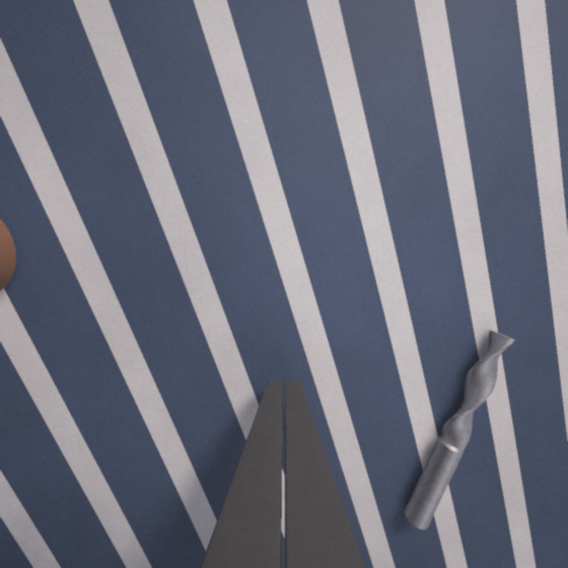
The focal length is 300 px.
(1) how far is the surface at (x=216, y=298) from the surface at (x=183, y=548) in real life
Report lengths in metres. Return JSON.
Solution: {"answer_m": 0.092}
(2) What's the depth of the surface at (x=341, y=278) in this frame? Report lengths in metres. Return JSON.
Solution: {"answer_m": 0.093}
(3) What's the depth to the surface at (x=218, y=346)? Report lengths in metres. Return JSON.
Solution: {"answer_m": 0.094}
(4) Looking at this photo, what's the depth of the surface at (x=216, y=298)? Report lengths in metres. Return JSON.
Solution: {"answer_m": 0.091}
